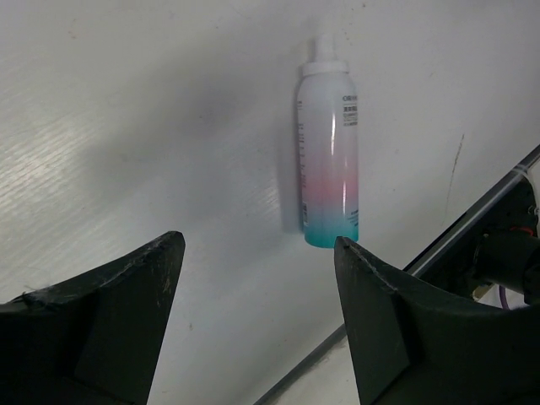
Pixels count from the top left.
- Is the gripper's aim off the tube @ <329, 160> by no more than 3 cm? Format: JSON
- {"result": false}
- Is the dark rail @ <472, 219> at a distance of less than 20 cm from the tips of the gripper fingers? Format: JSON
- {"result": false}
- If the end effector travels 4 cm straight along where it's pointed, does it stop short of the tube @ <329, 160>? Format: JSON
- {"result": true}
